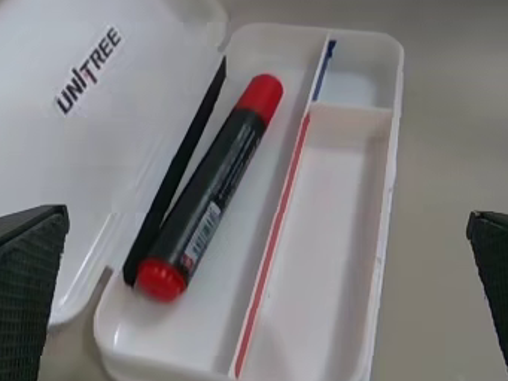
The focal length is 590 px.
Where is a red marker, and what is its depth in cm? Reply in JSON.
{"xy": [209, 188], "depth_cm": 22.3}
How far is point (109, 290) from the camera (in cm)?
19.7
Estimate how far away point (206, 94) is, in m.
0.281
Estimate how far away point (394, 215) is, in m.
0.224
